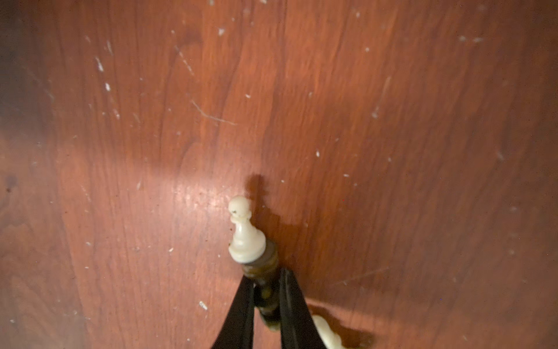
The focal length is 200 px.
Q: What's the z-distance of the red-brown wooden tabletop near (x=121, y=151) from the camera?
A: Depth: 9.2cm.
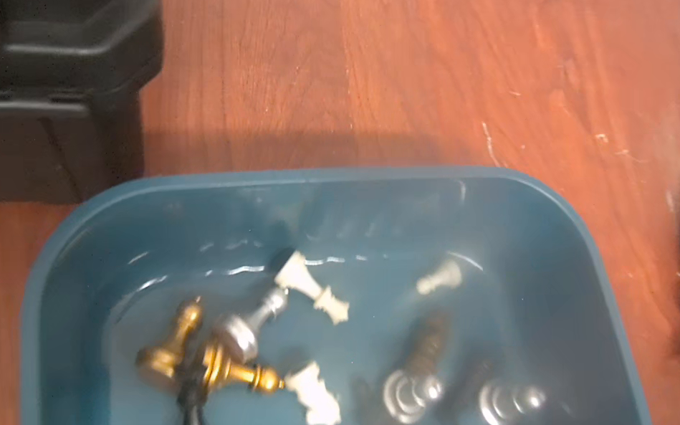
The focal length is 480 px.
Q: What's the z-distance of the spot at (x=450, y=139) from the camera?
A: Depth: 32.7cm.
